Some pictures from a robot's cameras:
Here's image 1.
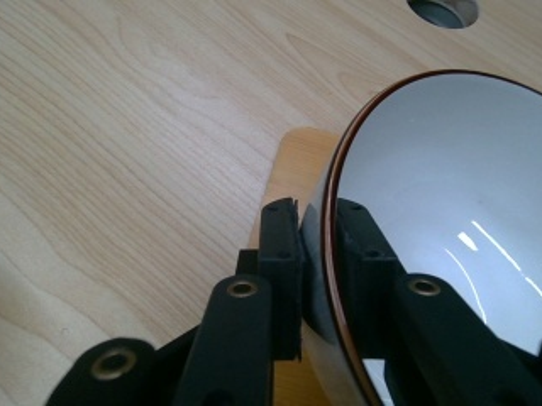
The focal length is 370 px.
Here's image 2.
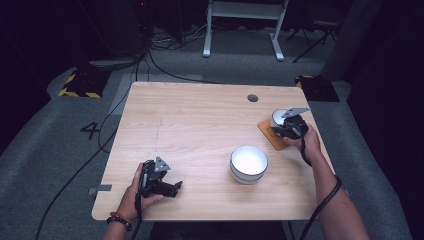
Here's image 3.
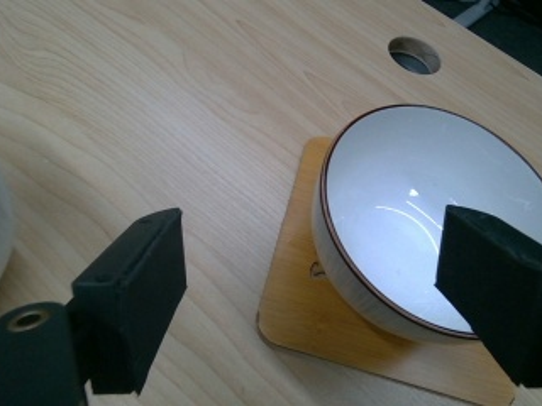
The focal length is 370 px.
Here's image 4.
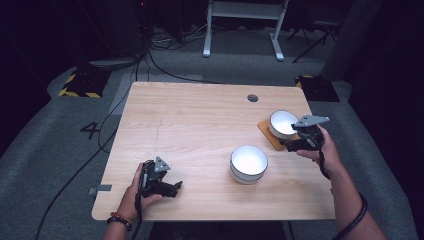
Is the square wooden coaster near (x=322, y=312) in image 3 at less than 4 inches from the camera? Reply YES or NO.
NO
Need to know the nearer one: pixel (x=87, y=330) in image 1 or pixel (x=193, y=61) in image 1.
Should be pixel (x=87, y=330) in image 1.
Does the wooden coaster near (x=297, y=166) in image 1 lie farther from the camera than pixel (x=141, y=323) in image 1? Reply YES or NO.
YES
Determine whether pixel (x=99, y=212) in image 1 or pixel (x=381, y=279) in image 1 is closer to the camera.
Pixel (x=381, y=279) in image 1, it seems.
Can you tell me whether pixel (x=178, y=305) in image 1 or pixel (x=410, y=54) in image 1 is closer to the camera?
Looks like pixel (x=178, y=305) in image 1.
